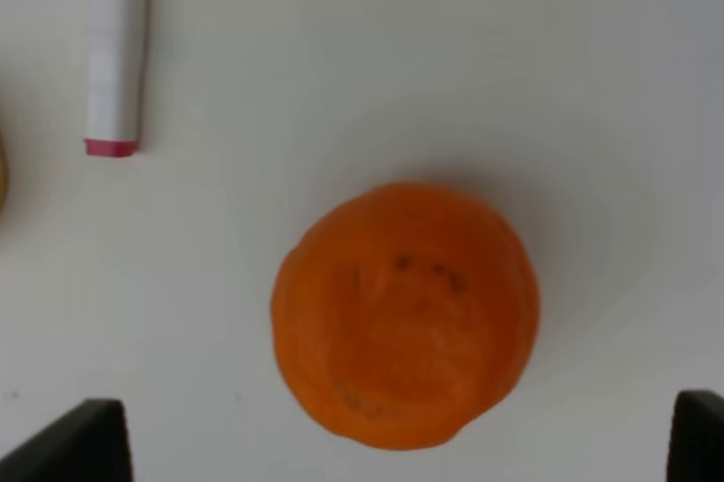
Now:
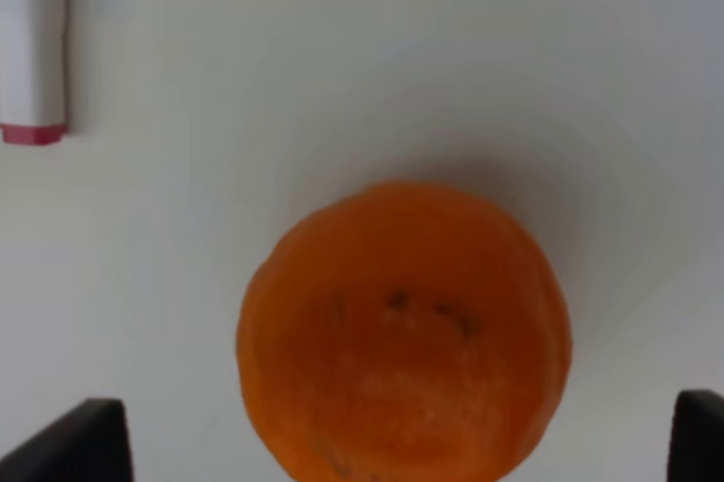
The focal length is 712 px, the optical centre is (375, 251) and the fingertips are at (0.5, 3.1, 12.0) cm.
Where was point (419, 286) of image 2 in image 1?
[419, 253]
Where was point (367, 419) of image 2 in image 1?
[375, 362]
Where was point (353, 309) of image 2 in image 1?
[366, 271]
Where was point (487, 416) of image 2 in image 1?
[471, 358]
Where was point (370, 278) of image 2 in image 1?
[380, 247]
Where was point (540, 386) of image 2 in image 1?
[514, 339]
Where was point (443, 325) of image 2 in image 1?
[437, 282]
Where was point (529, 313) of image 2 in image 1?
[506, 278]
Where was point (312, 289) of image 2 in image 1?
[334, 257]
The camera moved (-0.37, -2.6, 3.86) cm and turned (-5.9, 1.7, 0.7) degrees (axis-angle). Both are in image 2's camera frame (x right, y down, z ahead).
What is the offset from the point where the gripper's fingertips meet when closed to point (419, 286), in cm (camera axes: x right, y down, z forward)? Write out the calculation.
Same point in image 1: (419, 253)
Lens distortion: small
Corrected for the turn = (419, 253) rotated by (5.9, -1.7, -0.7) degrees = (398, 179)
Parallax in y = 179 - 286 = -107 px
Pixels from centre = 179 - 251 = -72 px
Depth = (focal length * move down - pixels from centre * move ahead) / parallax = (712 * (-2.6) - (-72) * 3.86) / (-107) = (-1851.2 - (-277.92)) / (-107) = -1573.28 / (-107) = 14.7 cm
Right of the camera = (x - centre x) * depth / focal length = (419 - 375) * 14.7 / 712 = 0.9 cm
Down from the camera = (y - centre y) * depth / focal length = (286 - 251) * 14.7 / 712 = 0.7 cm
From the fingertips = (right, down, depth) - fingertips = (0.9, 0.7, 14.7) - (0.5, 3.1, 12.0) = (0.4, -2.4, 2.7) cm
Between the fingers? no
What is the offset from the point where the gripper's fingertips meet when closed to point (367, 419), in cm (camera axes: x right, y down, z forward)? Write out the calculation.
Same point in image 1: (375, 362)
Lens distortion: small
Corrected for the turn = (375, 362) rotated by (5.9, -1.7, -0.7) degrees = (355, 288)
Parallax in y = 288 - 419 = -131 px
Pixels from centre = 288 - 251 = 37 px
Depth = (focal length * move down - pixels from centre * move ahead) / parallax = (712 * (-2.6) - 37 * 3.86) / (-131) = (-1851.2 - 142.82) / (-131) = -1994.02 / (-131) = 15.2 cm
Right of the camera = (x - centre x) * depth / focal length = (367 - 375) * 15.2 / 712 = -0.2 cm
Down from the camera = (y - centre y) * depth / focal length = (419 - 251) * 15.2 / 712 = 3.6 cm
From the fingertips = (right, down, depth) - fingertips = (-0.2, 3.6, 15.2) - (0.5, 3.1, 12.0) = (-0.7, 0.5, 3.2) cm
Between the fingers? no
